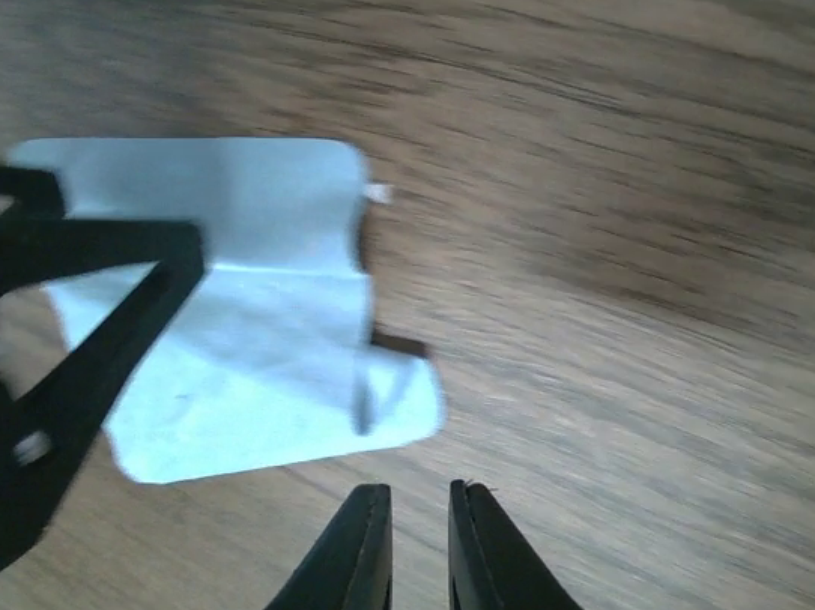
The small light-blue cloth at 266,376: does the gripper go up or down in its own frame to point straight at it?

down

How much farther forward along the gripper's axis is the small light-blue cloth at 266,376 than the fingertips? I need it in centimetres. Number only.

7.9

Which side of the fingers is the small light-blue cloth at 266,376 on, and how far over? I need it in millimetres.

45 to the left

